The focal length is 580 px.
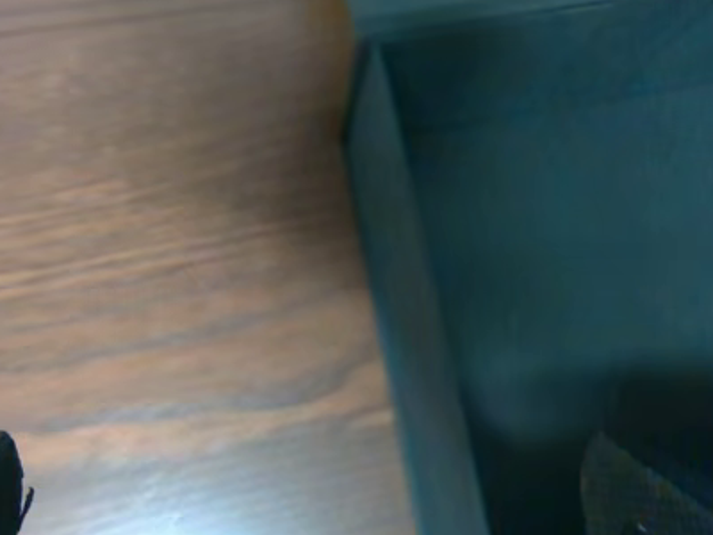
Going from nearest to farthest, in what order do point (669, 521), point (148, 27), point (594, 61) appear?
1. point (669, 521)
2. point (594, 61)
3. point (148, 27)

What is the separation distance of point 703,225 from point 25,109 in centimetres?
29.9

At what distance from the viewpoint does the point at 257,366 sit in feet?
0.77

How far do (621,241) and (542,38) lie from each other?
10.0 centimetres

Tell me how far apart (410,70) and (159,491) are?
18.6 centimetres

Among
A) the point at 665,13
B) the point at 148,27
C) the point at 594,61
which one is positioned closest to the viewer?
the point at 665,13

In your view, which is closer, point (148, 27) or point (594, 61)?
point (594, 61)

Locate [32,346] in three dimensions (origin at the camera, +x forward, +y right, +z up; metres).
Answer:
(0.225, -0.134, -0.033)

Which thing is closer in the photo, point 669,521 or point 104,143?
point 669,521

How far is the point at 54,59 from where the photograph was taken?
24.4cm

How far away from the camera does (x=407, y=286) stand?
18.7 centimetres

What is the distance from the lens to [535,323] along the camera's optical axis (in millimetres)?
250

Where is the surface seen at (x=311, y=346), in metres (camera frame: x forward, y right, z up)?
(0.238, -0.019, -0.033)

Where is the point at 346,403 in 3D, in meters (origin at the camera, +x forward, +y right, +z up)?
(0.236, -0.005, -0.055)

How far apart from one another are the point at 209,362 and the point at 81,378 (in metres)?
0.05

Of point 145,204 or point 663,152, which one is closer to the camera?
point 145,204

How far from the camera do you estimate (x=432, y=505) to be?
0.21 meters

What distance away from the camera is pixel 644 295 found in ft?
0.84

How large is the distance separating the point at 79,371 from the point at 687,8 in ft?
0.86

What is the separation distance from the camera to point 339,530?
228 millimetres

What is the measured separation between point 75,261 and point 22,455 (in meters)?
0.08

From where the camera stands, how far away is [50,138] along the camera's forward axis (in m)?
0.24

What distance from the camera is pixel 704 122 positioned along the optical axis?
0.895 feet
